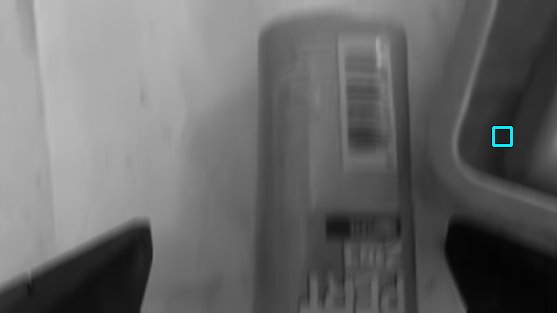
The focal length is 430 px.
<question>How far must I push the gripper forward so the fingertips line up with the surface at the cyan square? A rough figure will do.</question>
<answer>12 mm</answer>
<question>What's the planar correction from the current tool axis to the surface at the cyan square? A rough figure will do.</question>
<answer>right 51 mm, up 26 mm</answer>
